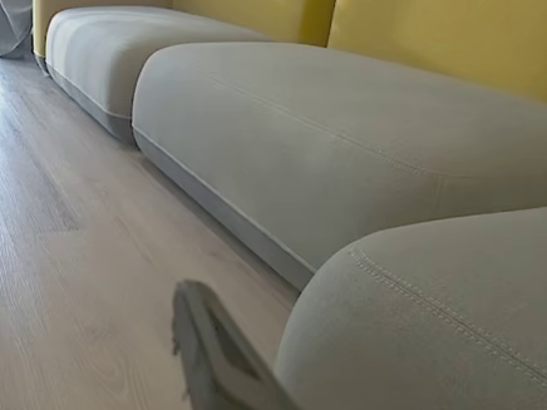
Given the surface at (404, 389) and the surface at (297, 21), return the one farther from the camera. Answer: The surface at (297, 21).
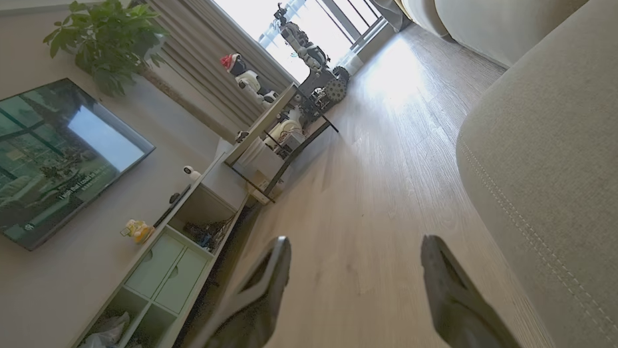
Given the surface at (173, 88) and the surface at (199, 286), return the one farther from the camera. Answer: The surface at (173, 88).
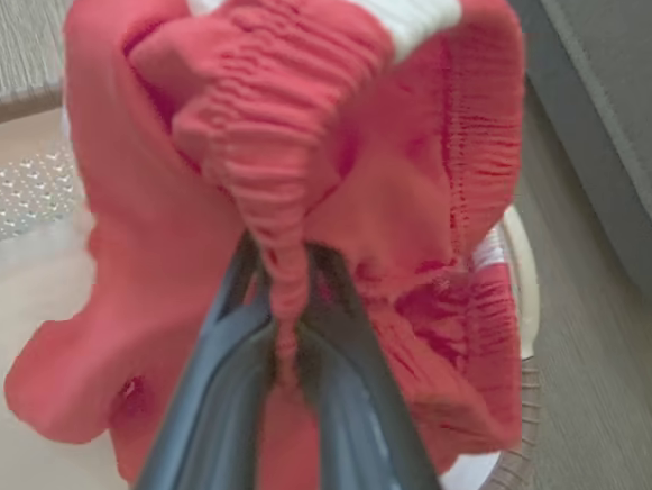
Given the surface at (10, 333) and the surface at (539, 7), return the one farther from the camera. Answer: The surface at (539, 7).
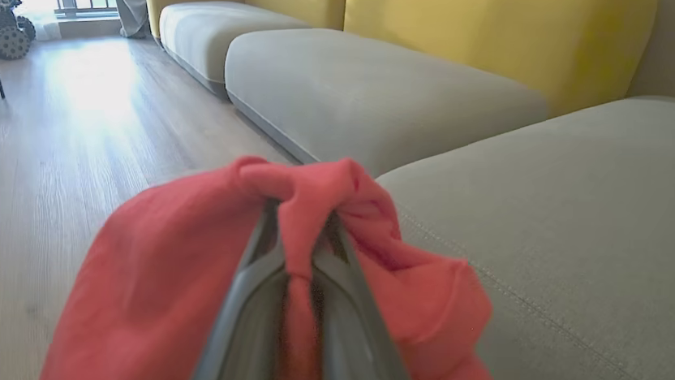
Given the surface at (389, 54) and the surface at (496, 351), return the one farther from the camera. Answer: The surface at (389, 54).
